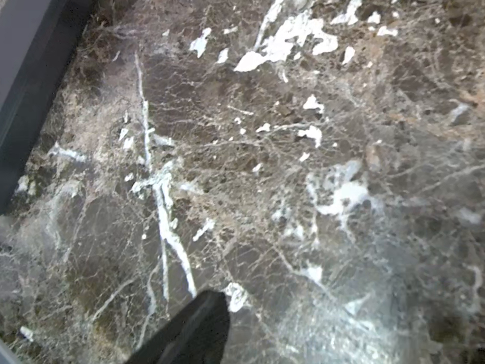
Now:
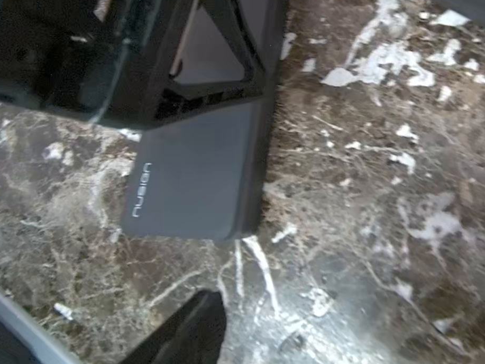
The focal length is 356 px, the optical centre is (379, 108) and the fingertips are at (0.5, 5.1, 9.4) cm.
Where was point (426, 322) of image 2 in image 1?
[337, 306]
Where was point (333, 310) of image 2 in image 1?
[248, 304]
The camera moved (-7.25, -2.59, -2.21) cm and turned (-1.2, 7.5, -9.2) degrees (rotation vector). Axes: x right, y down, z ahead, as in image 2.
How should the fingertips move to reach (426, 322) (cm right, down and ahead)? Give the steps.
Match in image 1: (337, 306)
Lens distortion: small
Corrected for the turn = (337, 306) rotated by (1.2, -7.5, 9.2) degrees = (258, 289)
Disparity in x = 258 - 426 = -168 px
Pixels from centre = 258 - 379 = -121 px
Depth = (focal length × move right - pixels from centre × move ahead) / disparity = (356 × (-7.25) - (-121) × (-2.21)) / (-168) = (-2581 - 267.41) / (-168) = -2848.41 / (-168) = 17.0 cm
Right of the camera ≈ 2.2 cm
Down from the camera ≈ 9.5 cm
From the fingertips = (right, down, depth) - fingertips = (2.2, 9.5, 17.0) - (0.5, 5.1, 9.4) = (1.7, 4.4, 7.6) cm
Between the fingers? no
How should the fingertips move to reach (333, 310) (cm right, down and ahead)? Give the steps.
Match in image 1: (248, 304)
Lens distortion: small
Corrected for the turn = (248, 304) rotated by (1.2, -7.5, 9.2) degrees = (162, 278)
Disparity in x = 162 - 333 = -171 px
Pixels from centre = 162 - 379 = -217 px
Depth = (focal length × move right - pixels from centre × move ahead) / disparity = (356 × (-7.25) - (-217) × (-2.21)) / (-171) = (-2581 - 479.57) / (-171) = -3060.57 / (-171) = 17.9 cm
Right of the camera ≈ -2.3 cm
Down from the camera ≈ 9.5 cm
From the fingertips = (right, down, depth) - fingertips = (-2.3, 9.5, 17.9) - (0.5, 5.1, 9.4) = (-2.8, 4.4, 8.5) cm
Between the fingers? no
